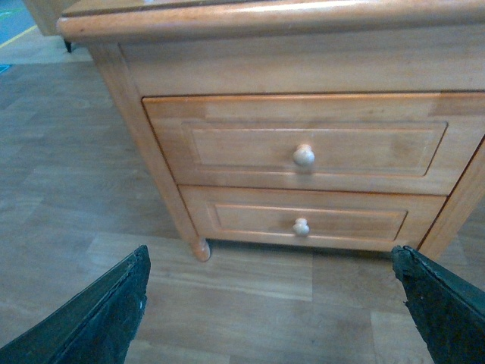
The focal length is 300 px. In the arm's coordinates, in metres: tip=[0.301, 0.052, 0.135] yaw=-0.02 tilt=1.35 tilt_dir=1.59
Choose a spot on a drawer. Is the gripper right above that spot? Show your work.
Drawer: pixel (367, 221)
Spot straight below the gripper: below the image
Offset right in the image ≈ 0.141 m
Offset up in the image ≈ 0.242 m
Image right, in the arm's axes = (cos(yaw), sin(yaw)) = (cos(-0.02), sin(-0.02)) = (1.000, -0.020)
Image up, in the arm's axes = (-sin(yaw), cos(yaw)) = (0.020, 1.000)
Move = offset right * image right + offset up * image up = 0.141 * (1.000, -0.020) + 0.242 * (0.020, 1.000) = (0.146, 0.239) m
New position = tip + move = (0.301, 0.052) + (0.146, 0.239) = (0.447, 0.291) m
Distance to move = sqrt(0.146^2 + 0.239^2) = 0.280 m
Lined up (within 0.02 m)? 0.280 >= 0.02, so no
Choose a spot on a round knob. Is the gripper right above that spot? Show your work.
Round knob: pixel (304, 157)
Spot straight below the gripper: below the image
Offset right in the image ≈ 0.043 m
Offset up in the image ≈ 0.227 m
Image right, in the arm's axes = (cos(yaw), sin(yaw)) = (cos(-0.02), sin(-0.02)) = (1.000, -0.020)
Image up, in the arm's axes = (-sin(yaw), cos(yaw)) = (0.020, 1.000)
Move = offset right * image right + offset up * image up = 0.043 * (1.000, -0.020) + 0.227 * (0.020, 1.000) = (0.048, 0.226) m
New position = tip + move = (0.301, 0.052) + (0.048, 0.226) = (0.349, 0.278) m
Distance to move = sqrt(0.048^2 + 0.226^2) = 0.231 m
Lined up (within 0.02 m)? 0.231 >= 0.02, so no
